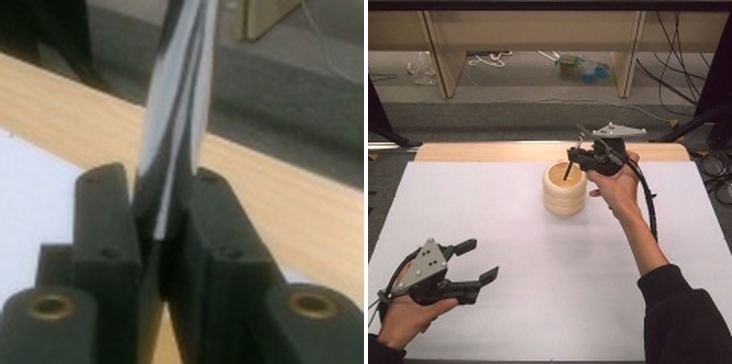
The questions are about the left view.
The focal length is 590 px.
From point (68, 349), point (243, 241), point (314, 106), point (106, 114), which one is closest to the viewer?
point (68, 349)

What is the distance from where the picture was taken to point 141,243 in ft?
0.29

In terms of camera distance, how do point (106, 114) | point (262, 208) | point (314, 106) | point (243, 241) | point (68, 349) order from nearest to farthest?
point (68, 349) → point (243, 241) → point (262, 208) → point (106, 114) → point (314, 106)

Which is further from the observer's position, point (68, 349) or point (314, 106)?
point (314, 106)

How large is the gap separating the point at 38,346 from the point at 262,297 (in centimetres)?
2.9

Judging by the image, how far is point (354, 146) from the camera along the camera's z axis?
161.8cm

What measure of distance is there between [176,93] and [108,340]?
0.111 ft

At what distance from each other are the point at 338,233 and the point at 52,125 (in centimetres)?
22.0

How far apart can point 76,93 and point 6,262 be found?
0.20 metres

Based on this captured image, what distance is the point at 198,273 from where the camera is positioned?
79mm

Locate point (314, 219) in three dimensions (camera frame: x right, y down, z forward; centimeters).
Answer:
(7.8, 2.3, 37.4)

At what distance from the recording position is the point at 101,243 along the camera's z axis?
0.08 metres

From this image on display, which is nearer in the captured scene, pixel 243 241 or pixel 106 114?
pixel 243 241

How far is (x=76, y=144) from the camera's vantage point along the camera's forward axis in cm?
42.8

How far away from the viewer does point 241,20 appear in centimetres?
180.9

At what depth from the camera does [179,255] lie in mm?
88

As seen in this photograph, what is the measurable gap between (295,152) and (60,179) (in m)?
1.35

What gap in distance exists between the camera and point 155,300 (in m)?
0.09

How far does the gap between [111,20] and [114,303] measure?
2.05 meters

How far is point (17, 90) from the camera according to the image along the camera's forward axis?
1.589ft

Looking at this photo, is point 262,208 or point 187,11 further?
point 262,208

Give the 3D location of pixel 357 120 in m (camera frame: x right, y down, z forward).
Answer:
(0.453, -0.165, 1.633)

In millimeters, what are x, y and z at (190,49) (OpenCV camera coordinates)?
(1, -17, 76)
